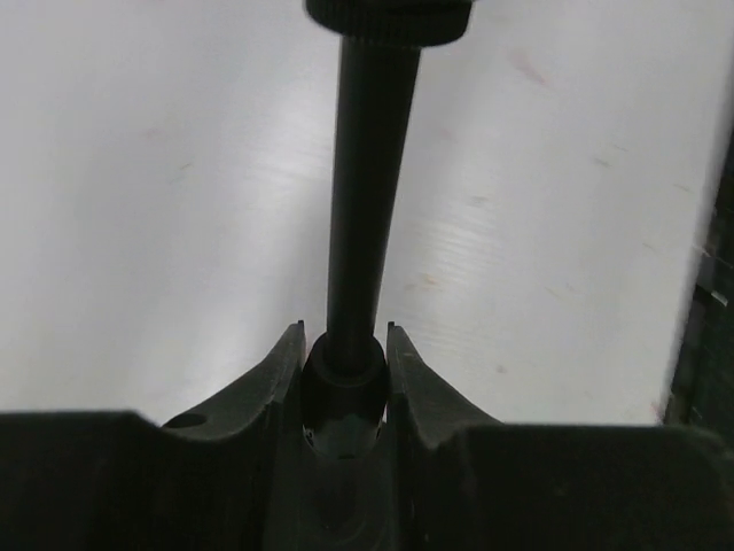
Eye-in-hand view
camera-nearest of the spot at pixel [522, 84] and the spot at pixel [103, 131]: the spot at pixel [103, 131]
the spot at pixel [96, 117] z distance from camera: 24.9 centimetres
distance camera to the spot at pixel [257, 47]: 26.5 centimetres
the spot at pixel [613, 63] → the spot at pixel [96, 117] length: 32.6 centimetres
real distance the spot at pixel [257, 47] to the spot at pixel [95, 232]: 14.1 centimetres
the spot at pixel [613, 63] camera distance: 30.1 centimetres
